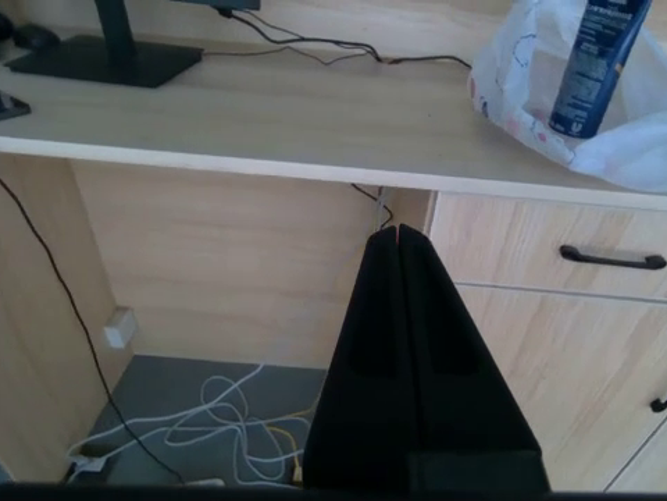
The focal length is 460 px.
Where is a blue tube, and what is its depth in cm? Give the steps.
Pixel: (623, 21)
Endpoints: (570, 54), (621, 72)
Size in pixels = √((621 − 570)² + (72 − 54)²) = 54 px
Real size ≈ 6.1 cm
Distance from the camera = focal length × real size / size in pixels = 460 × 6.1 / 54 = 52.0 cm
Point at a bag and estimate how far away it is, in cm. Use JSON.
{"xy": [660, 148], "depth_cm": 47.3}
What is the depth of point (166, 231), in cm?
111.5
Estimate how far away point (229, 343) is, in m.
1.364
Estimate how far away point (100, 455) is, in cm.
116.0
